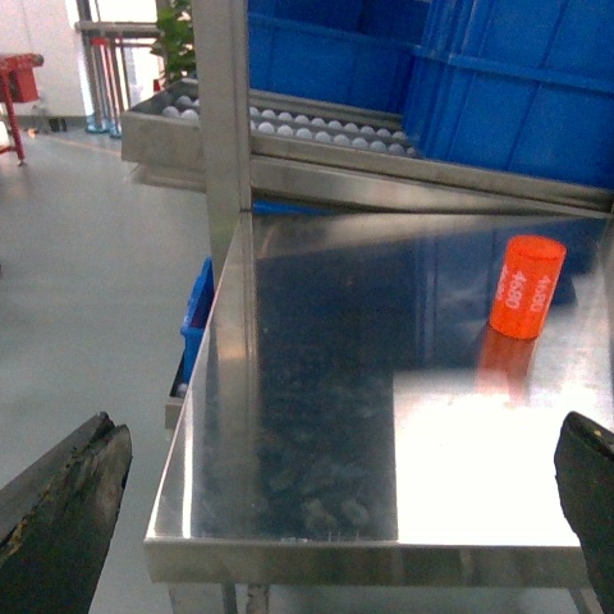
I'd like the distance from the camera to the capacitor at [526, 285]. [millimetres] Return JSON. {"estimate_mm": 439}
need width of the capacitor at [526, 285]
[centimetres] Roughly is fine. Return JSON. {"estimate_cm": 5}
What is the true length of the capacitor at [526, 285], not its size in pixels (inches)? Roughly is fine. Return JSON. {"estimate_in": 4}
